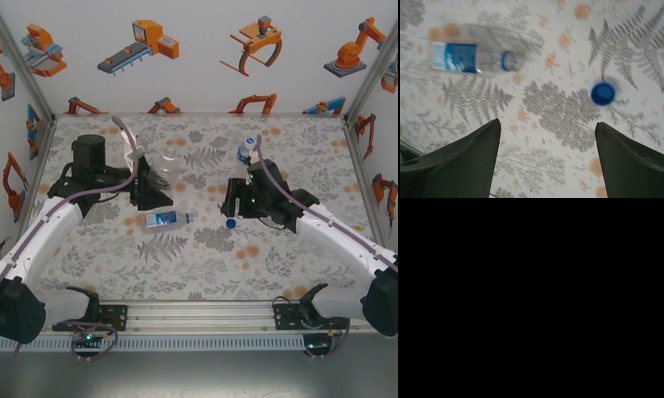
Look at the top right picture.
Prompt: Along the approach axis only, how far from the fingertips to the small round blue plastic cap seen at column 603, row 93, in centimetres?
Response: 10 centimetres

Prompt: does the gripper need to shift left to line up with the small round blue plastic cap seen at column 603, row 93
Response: nope

